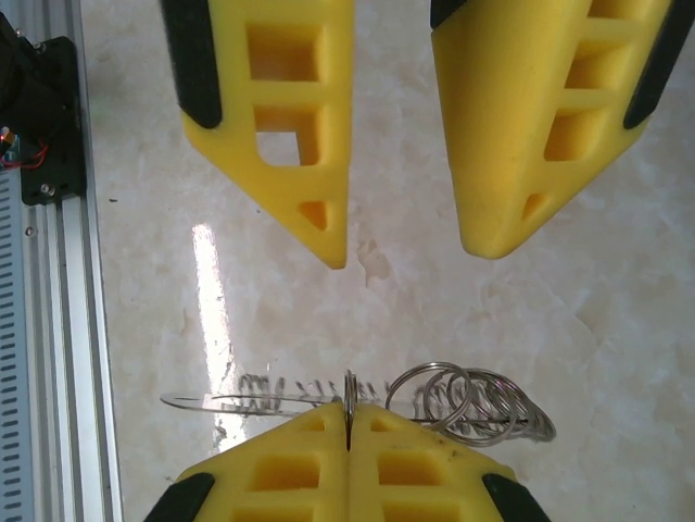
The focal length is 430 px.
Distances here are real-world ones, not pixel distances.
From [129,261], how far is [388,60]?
0.339 metres

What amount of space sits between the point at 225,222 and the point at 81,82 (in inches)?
10.14

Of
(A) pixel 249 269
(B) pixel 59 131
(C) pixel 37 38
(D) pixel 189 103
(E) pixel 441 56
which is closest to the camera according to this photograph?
(D) pixel 189 103

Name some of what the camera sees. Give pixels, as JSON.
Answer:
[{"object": "small split ring", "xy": [349, 394]}]

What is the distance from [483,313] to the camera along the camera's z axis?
0.381 m

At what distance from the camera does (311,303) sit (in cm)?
40.5

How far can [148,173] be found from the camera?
456mm

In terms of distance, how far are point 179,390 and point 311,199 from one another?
389 millimetres

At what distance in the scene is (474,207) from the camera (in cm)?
9.7

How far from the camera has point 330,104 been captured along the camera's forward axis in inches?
2.61

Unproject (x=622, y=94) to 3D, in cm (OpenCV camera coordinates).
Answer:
(4.9, -3.1, 7.6)

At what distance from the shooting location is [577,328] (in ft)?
1.208

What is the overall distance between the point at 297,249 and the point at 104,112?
28.2 centimetres

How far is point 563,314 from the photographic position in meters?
0.372

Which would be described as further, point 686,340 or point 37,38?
point 37,38

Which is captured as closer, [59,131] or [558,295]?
[558,295]

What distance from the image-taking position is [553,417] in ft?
1.174

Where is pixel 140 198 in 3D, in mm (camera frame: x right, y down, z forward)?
(-220, -71, 451)
